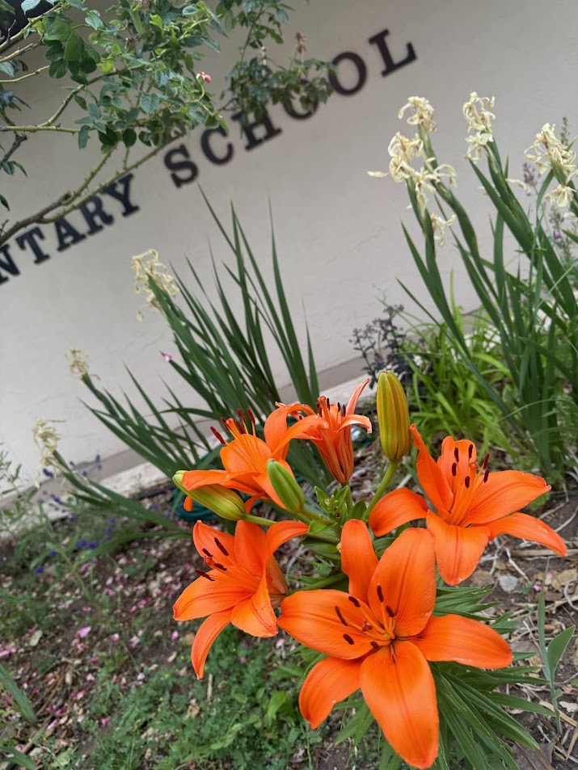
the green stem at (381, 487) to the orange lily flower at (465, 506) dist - 6cm.
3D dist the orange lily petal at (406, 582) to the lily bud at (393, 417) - 11cm.
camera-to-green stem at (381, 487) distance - 44cm.
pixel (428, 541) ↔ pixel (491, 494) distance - 7cm.
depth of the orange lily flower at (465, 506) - 42cm.
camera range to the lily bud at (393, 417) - 43cm.
